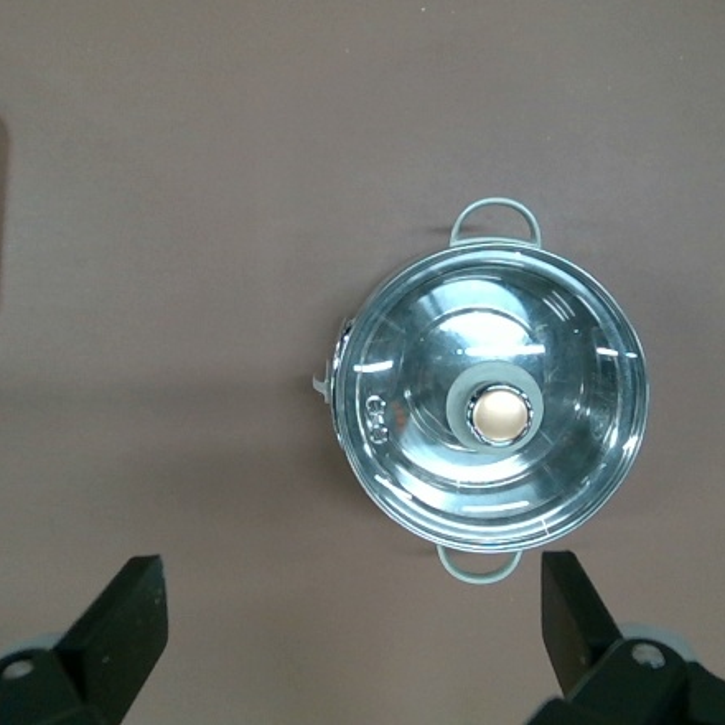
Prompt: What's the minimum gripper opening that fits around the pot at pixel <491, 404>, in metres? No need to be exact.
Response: 0.24 metres.

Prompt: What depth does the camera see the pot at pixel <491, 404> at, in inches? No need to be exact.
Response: 18 inches.

